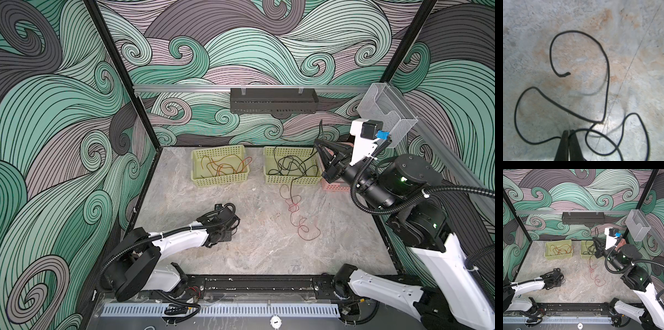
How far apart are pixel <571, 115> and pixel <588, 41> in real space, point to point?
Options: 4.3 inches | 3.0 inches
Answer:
3.0 inches
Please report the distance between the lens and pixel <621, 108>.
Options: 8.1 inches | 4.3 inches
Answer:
4.3 inches
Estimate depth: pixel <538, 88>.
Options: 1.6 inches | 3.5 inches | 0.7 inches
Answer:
3.5 inches
